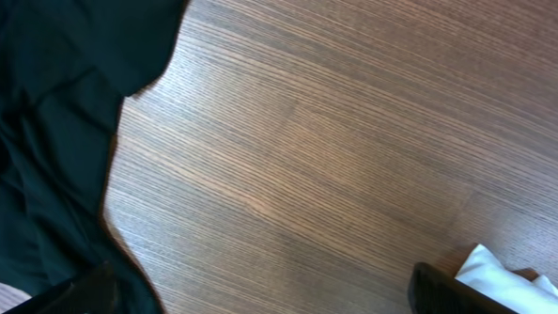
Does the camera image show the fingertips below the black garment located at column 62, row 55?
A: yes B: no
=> A
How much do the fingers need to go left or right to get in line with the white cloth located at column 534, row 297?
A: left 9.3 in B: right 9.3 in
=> B
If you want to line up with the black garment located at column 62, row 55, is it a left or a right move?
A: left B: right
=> A
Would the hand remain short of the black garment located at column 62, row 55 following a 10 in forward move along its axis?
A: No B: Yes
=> A
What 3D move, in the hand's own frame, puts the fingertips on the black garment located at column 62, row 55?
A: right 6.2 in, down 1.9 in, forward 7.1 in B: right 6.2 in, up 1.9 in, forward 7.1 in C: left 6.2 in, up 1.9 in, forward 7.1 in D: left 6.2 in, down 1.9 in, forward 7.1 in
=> C
